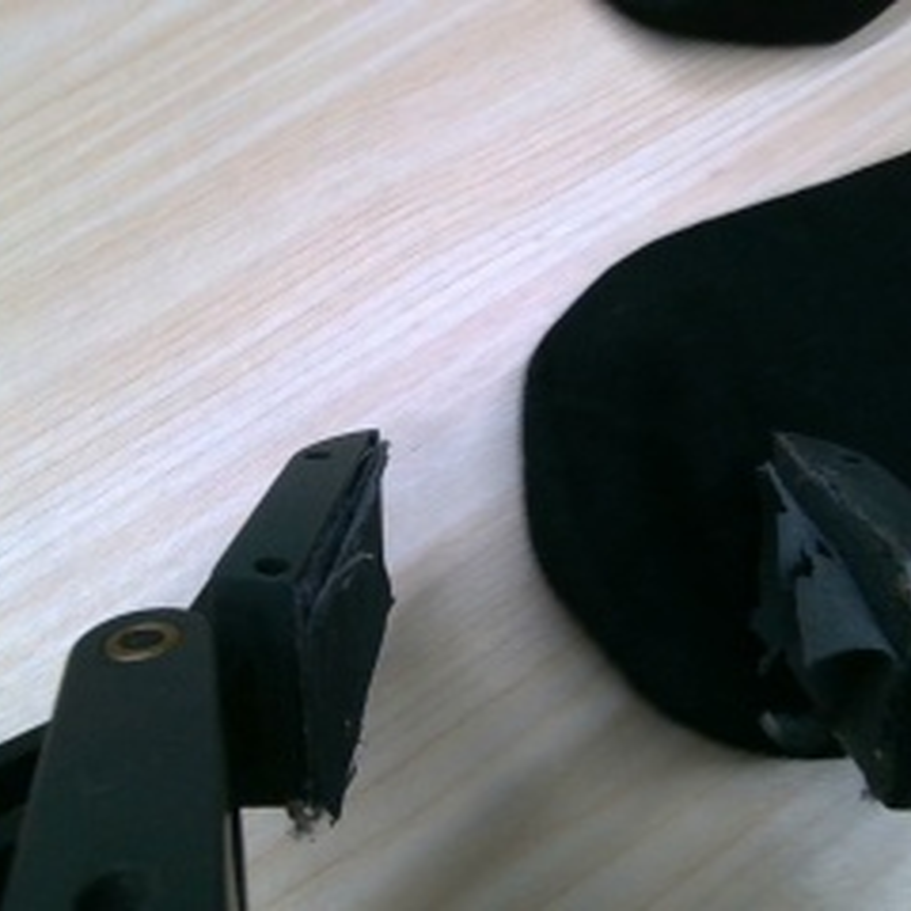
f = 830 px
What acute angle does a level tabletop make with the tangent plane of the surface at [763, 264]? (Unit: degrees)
Approximately 4°
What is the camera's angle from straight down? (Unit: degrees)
Approximately 23°
